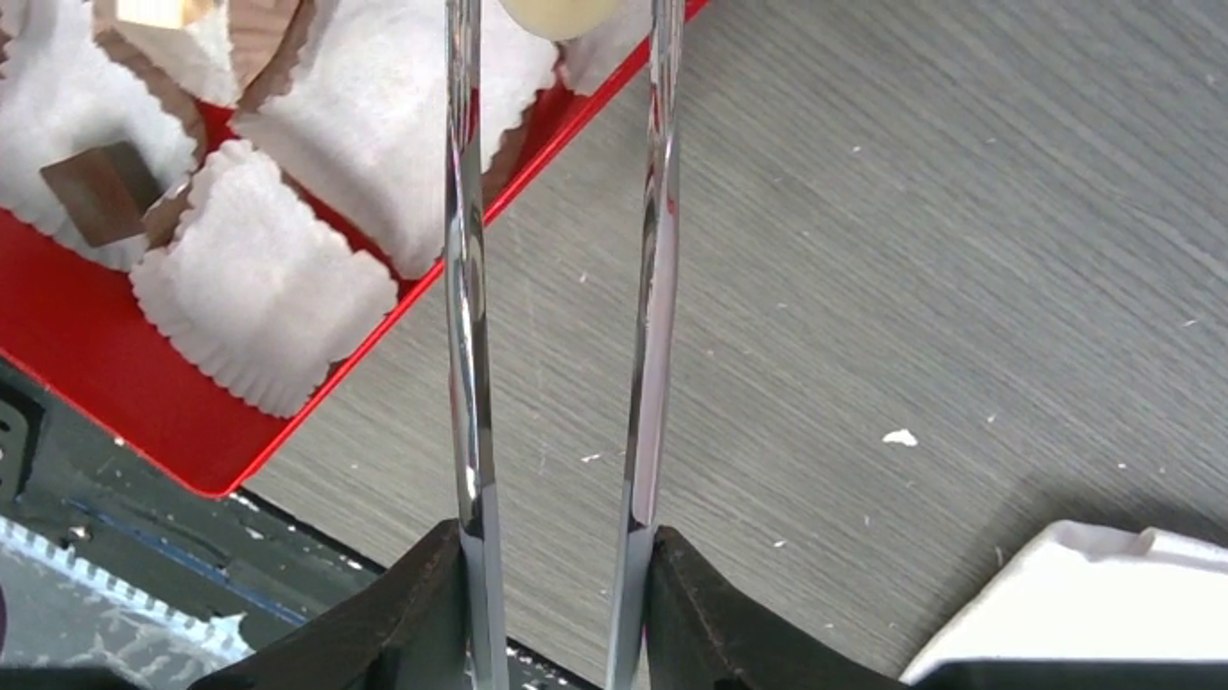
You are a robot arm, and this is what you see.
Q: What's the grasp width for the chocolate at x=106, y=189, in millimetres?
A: Something like 29mm.
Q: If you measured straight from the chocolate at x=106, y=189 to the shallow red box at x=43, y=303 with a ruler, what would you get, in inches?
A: 1.6in or so.
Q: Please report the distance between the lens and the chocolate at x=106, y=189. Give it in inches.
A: It's roughly 9.3in from the lens.
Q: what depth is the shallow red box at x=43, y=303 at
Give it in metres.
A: About 0.241m.
